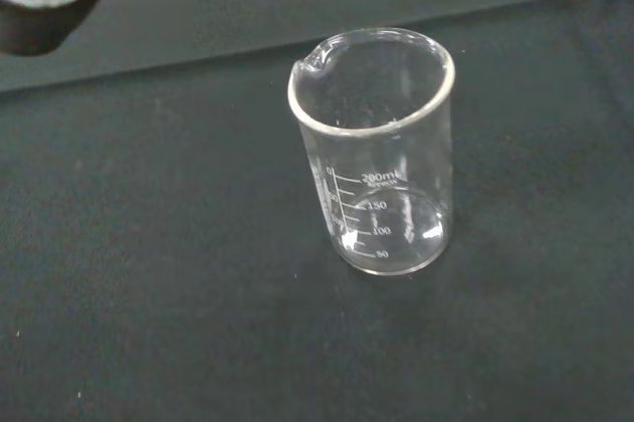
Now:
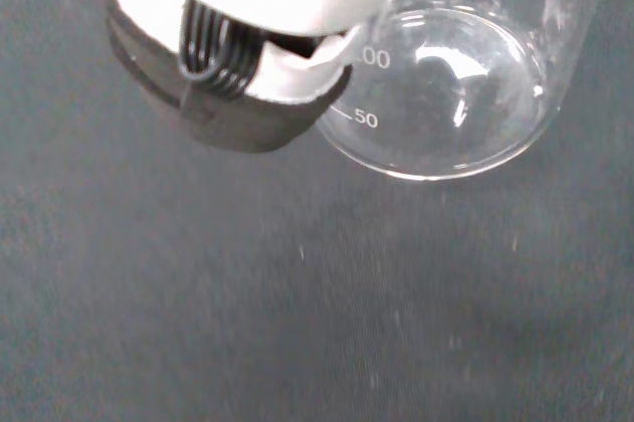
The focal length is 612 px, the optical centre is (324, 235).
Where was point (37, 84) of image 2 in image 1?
[133, 153]
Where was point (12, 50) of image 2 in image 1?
[115, 127]
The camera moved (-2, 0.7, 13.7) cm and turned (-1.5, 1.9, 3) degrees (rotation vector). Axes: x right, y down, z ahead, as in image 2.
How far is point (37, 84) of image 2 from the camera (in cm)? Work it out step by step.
In image 1: (133, 153)
Lens distortion: small
With the camera's turn undone = (133, 153) rotated by (1.5, -1.9, -3) degrees = (105, 146)
Parallax in x = 105 - 37 = 68 px
Pixels from centre = 105 - 324 = -219 px
Depth = (focal length × move right - pixels from centre × move ahead) / parallax = (612 × (-2) - (-219) × 13.7) / 68 = (-1224 - (-3000.3)) / 68 = 1776.3 / 68 = 26.1 cm
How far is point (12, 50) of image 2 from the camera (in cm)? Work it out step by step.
In image 1: (115, 127)
Lens distortion: small
With the camera's turn undone = (115, 127) rotated by (1.5, -1.9, -3) degrees = (85, 121)
Parallax in x = 85 - 12 = 73 px
Pixels from centre = 85 - 324 = -239 px
Depth = (focal length × move right - pixels from centre × move ahead) / parallax = (612 × (-2) - (-239) × 13.7) / 73 = (-1224 - (-3274.3)) / 73 = 2050.3 / 73 = 28.1 cm
